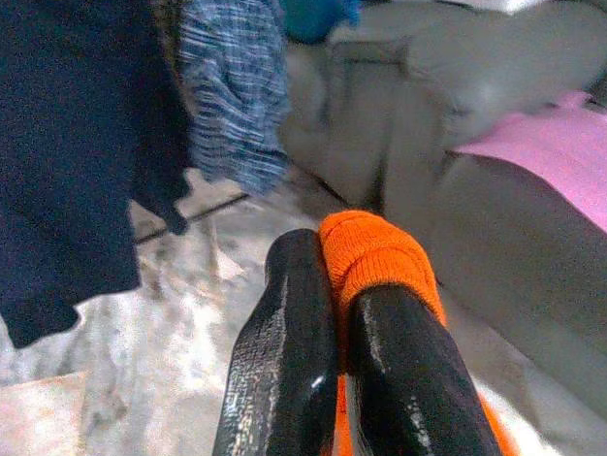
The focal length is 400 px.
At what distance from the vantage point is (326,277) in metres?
0.073

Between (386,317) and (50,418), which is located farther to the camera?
(50,418)

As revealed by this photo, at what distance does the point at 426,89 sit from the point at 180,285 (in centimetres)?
73.1

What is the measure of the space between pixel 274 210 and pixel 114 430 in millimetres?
689

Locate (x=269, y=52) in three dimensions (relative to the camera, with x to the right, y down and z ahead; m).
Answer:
(-0.042, -0.212, 0.476)

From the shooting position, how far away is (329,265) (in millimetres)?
75

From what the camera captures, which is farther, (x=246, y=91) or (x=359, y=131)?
(x=359, y=131)

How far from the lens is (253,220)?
117.9 centimetres

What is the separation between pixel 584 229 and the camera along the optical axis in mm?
576

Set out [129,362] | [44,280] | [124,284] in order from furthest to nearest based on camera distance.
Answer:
[129,362]
[124,284]
[44,280]

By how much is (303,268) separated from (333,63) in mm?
914

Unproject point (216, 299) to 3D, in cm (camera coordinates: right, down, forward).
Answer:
(-21.6, 17.8, 98.5)

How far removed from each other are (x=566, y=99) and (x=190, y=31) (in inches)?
32.39

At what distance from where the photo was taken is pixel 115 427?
0.783 metres

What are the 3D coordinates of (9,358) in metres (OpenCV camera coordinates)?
(-0.652, 0.289, 0.876)

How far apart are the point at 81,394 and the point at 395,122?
2.881 feet

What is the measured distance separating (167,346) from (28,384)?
287 mm

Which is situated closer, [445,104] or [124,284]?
[124,284]

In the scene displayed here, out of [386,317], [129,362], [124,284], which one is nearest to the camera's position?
[386,317]

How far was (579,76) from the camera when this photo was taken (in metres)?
0.862

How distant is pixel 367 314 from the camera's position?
62 mm

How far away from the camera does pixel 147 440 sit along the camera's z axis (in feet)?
2.516

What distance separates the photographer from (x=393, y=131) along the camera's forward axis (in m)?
0.872
